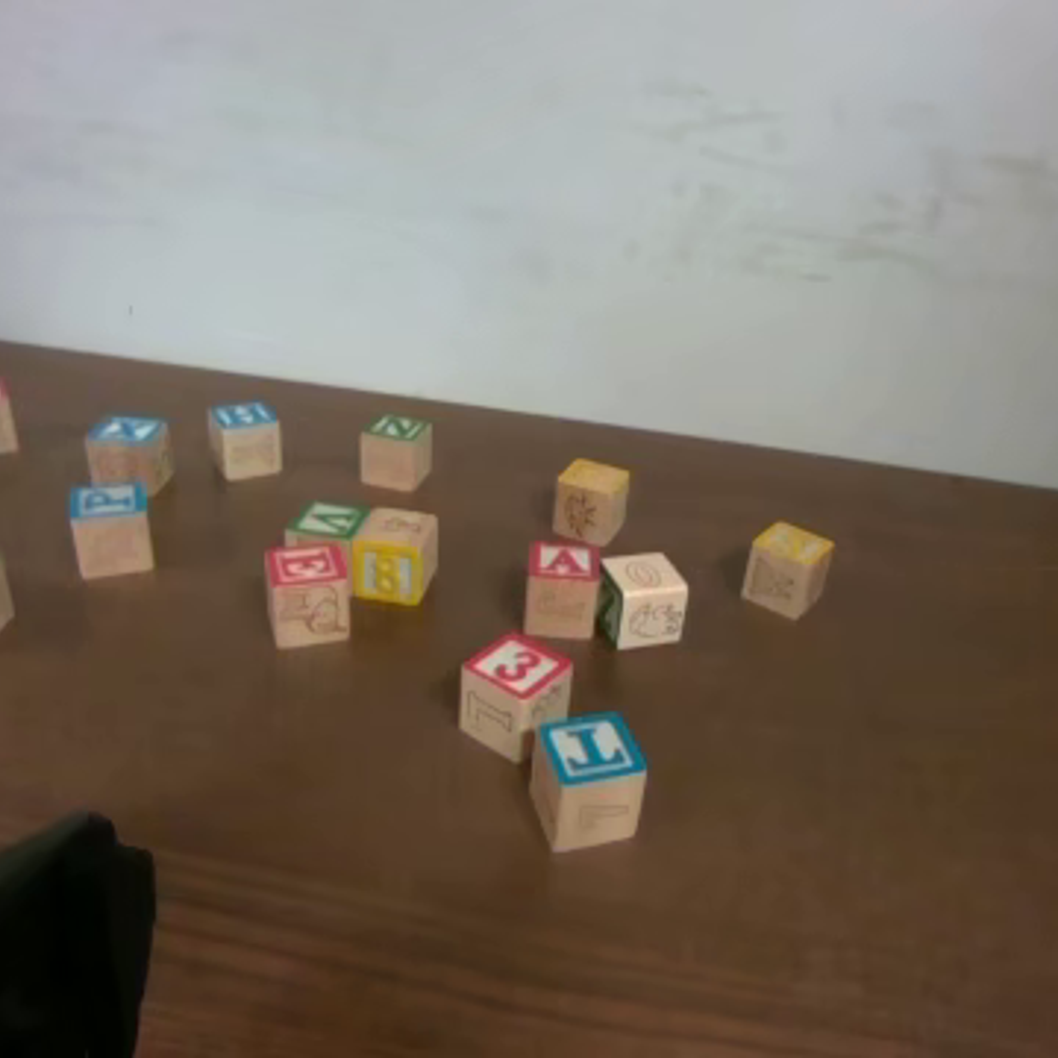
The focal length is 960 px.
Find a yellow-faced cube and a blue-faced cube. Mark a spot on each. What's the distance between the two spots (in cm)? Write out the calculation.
Yellow-faced cube: pixel (792, 556), depth: about 44.5 cm
Blue-faced cube: pixel (589, 762), depth: about 31.0 cm
Difference in the image plane: about 11.2 cm
Depth difference = 44.5 - 31.0 = 13.5 cm
Straight-line distance = sqrt(difference in the image plane^2 + depth difference^2) = sqrt(11.2^2 + 13.5^2) = 17.5 cm
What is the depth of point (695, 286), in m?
0.581
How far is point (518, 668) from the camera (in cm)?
34.8
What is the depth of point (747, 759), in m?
0.365
